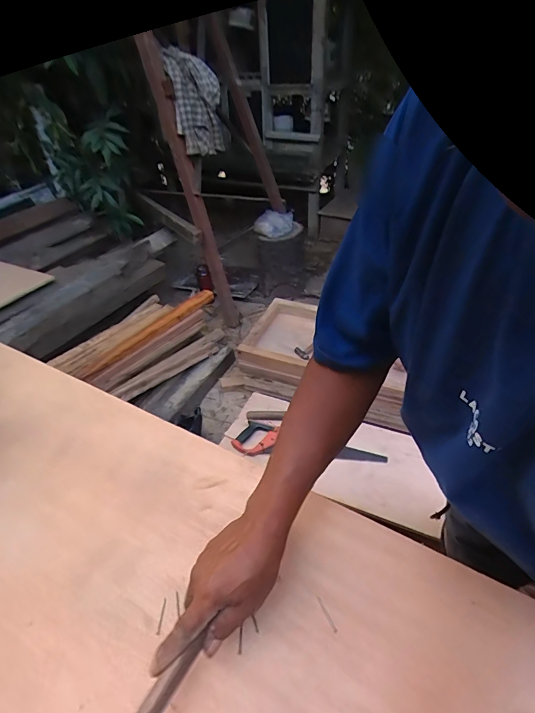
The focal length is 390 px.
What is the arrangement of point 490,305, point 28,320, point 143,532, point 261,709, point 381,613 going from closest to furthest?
1. point 490,305
2. point 261,709
3. point 381,613
4. point 143,532
5. point 28,320

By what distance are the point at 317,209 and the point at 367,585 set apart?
2.380m

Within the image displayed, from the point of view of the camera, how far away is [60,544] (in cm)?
52.8

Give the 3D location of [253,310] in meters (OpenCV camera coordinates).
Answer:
(-0.080, -0.268, 2.246)

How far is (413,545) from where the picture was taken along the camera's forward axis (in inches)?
19.95

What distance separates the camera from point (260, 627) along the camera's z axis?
0.449 metres

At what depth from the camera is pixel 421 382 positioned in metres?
0.317

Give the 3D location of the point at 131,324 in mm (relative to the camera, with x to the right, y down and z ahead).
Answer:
(-593, -140, 1700)

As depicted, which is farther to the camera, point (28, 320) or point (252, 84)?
point (252, 84)

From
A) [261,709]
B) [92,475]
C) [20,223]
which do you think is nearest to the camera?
[261,709]

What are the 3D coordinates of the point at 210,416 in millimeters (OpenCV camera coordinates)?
(-247, 261, 1695)

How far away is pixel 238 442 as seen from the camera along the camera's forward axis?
1.292 meters

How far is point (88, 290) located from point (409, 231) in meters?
1.576

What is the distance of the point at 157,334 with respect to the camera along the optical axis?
1654 mm

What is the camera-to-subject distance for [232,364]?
1.846m

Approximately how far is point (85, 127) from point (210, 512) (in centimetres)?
183.1

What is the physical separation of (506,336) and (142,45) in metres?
1.637

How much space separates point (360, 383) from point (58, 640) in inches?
17.92

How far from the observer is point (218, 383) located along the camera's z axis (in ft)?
5.839

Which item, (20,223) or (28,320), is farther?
(20,223)

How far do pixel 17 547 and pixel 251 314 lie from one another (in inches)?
70.61

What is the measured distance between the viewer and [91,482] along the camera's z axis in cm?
60.2

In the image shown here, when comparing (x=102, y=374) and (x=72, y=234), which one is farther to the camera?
(x=72, y=234)
